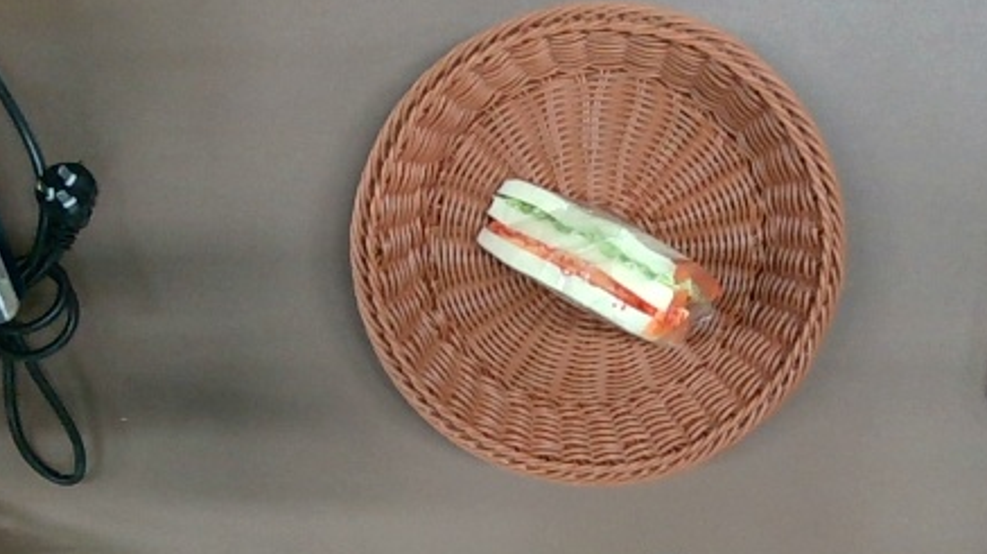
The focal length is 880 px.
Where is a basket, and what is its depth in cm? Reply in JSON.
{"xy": [635, 111], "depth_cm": 54.1}
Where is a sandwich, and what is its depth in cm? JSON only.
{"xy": [586, 254], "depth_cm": 47.6}
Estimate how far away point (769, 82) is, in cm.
49.6
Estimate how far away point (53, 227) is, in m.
0.568
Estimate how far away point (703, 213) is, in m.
0.555
